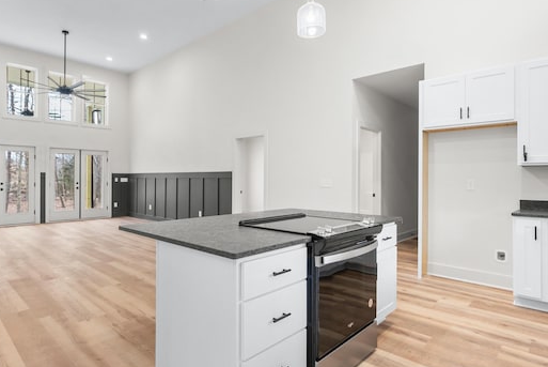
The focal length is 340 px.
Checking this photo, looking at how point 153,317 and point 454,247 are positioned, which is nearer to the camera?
point 153,317

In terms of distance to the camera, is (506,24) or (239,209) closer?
(506,24)

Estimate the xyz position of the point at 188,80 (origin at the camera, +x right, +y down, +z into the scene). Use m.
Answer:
(-1.99, -2.38, 7.67)

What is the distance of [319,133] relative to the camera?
5.21 meters

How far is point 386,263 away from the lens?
2.62 metres

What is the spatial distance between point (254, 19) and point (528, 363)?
19.8ft

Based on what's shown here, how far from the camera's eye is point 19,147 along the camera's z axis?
7.77 meters

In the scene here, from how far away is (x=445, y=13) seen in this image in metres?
3.99

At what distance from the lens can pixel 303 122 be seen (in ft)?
17.8

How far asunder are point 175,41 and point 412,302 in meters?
6.95

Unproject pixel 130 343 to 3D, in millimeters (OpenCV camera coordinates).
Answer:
(-1012, 1127, 2341)

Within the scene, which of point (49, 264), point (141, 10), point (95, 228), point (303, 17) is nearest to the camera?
point (303, 17)

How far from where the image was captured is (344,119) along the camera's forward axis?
493cm

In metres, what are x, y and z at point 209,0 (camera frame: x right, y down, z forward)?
(-1.12, -3.17, 5.75)

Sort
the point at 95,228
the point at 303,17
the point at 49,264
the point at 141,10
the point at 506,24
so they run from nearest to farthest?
the point at 303,17
the point at 506,24
the point at 49,264
the point at 141,10
the point at 95,228

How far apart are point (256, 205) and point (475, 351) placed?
4.79 m

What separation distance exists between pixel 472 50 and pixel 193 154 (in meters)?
5.58

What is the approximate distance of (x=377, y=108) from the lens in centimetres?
551

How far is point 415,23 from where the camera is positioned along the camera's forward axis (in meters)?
4.23

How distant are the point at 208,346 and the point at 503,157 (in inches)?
141

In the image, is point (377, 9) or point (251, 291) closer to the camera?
point (251, 291)

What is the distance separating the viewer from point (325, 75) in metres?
5.13

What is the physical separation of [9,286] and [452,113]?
5.13 m
